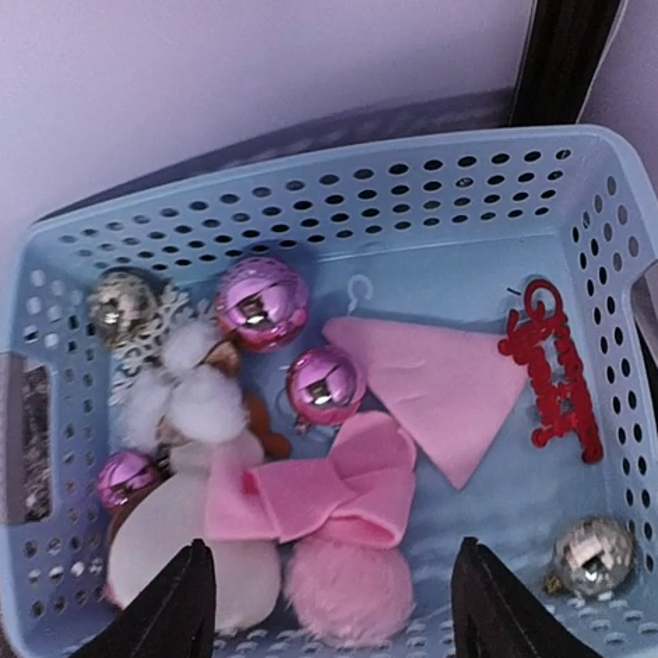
Work out where to send the fingers, relative to themselves, to reach the light blue basket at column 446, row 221. Report lengths in centimetres. No need to be exact.
6 to the right, 4 up and 17 forward
is the gripper right of the red glitter word at column 563, row 403
Yes or no?
No.
Euclidean distance, fingertips → the pink pompom at column 349, row 593? Report lengths in centimetres. No need to be exact. Number only.
10
How far in front of the end effector tip, along its axis, is the red glitter word at column 563, row 403? Report lengths in centimetres. No need to be exact. Number only.
12
